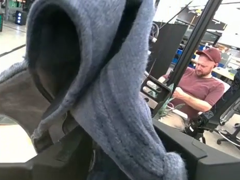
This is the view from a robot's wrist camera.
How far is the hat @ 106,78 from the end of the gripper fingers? I'd put it at 5.2 centimeters.
